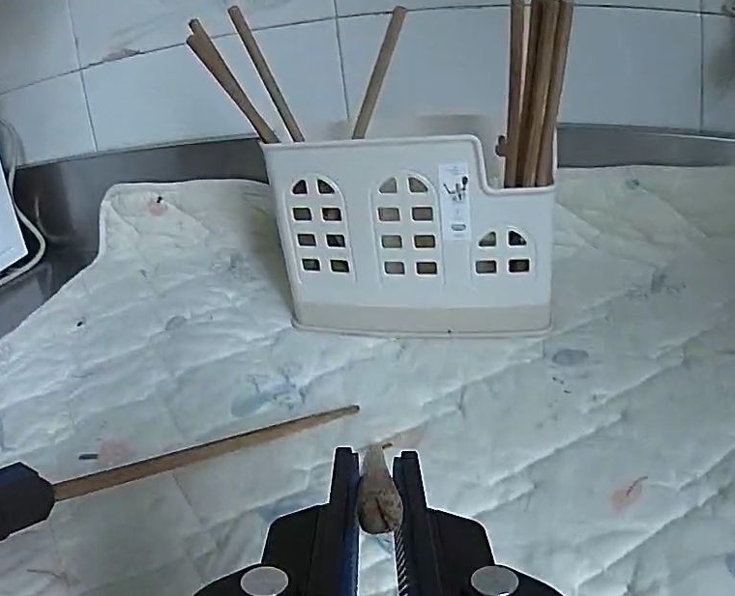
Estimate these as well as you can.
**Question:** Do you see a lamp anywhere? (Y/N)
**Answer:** N

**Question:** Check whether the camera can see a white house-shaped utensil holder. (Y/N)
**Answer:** Y

